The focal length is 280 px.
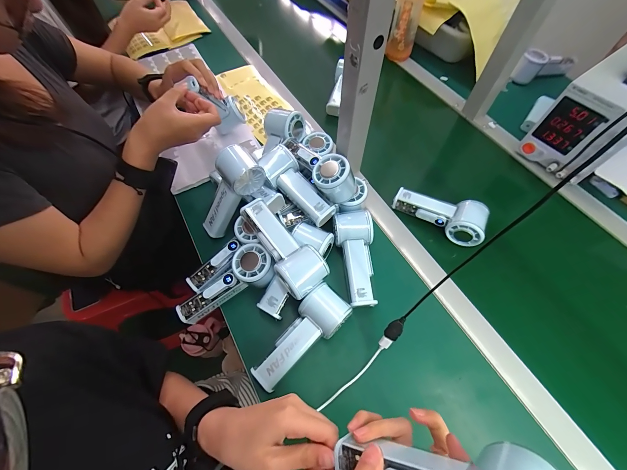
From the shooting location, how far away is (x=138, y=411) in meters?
0.26

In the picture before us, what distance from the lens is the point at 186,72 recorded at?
45.7 cm

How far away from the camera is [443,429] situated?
8.82 inches

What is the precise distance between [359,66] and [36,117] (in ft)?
1.49

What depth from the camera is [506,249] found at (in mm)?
756

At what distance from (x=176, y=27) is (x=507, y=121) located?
1.03 metres

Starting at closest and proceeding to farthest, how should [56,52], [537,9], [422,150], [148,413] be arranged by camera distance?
[148,413] < [537,9] < [56,52] < [422,150]

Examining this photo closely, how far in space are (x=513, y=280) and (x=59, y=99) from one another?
1042mm

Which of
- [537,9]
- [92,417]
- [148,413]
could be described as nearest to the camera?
[92,417]

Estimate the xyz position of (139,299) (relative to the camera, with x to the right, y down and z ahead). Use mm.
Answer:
(-459, 170, 729)

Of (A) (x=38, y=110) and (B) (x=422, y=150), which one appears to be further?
(B) (x=422, y=150)

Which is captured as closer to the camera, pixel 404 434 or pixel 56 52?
pixel 404 434

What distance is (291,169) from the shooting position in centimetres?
45.5

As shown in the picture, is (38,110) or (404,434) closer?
(404,434)

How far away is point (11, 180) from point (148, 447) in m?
0.48

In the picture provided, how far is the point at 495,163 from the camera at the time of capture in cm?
64.3

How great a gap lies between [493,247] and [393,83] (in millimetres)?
569

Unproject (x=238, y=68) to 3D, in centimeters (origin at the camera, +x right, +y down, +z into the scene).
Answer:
(-19.9, -44.2, 73.4)

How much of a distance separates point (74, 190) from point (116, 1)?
2.723 ft

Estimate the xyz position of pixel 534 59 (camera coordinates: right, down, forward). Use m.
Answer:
(0.527, -0.418, 0.658)

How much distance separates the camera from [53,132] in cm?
40.9

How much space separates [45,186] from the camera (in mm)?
465

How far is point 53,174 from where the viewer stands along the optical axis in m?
0.46
